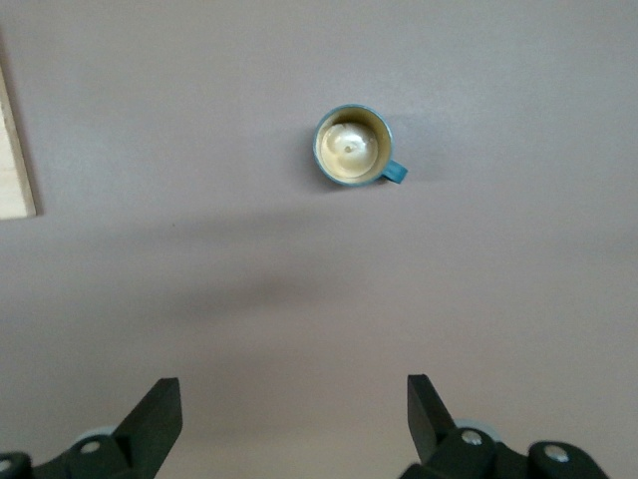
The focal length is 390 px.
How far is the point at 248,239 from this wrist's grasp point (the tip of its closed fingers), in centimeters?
37.3

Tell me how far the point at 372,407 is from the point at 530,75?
0.492 meters

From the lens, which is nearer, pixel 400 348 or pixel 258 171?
pixel 258 171

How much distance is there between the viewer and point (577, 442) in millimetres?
564

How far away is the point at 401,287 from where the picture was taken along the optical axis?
0.527m

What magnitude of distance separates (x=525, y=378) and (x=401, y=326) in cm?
19.7

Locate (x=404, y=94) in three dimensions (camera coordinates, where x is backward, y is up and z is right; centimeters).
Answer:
(-47.7, 18.2, 10.2)

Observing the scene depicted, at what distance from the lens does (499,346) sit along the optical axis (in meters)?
0.539

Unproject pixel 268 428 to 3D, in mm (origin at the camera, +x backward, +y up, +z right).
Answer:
(-577, -282, -80)

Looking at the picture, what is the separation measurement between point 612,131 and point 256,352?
21.65 inches

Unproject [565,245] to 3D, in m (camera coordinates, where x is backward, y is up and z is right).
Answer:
(-0.507, -0.006, 0.324)

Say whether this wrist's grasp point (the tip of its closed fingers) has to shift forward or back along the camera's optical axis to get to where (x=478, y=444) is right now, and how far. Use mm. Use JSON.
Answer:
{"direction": "back", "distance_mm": 63}

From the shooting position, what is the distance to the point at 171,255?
0.529m

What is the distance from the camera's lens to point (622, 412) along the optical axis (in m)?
0.552

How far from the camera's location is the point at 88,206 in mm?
519

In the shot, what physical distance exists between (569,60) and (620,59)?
59mm

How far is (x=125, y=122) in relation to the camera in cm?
49.5

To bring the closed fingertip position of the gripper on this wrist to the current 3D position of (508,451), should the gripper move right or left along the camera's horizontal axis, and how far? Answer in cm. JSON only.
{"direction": "right", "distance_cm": 6.2}

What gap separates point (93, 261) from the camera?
1.755 ft

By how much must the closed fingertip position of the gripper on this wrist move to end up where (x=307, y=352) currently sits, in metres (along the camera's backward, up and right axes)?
(-0.387, -0.099, -0.009)

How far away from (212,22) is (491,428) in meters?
0.671

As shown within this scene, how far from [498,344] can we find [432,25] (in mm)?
428

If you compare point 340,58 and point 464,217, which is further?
point 464,217

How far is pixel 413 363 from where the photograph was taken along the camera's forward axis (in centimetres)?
54.8
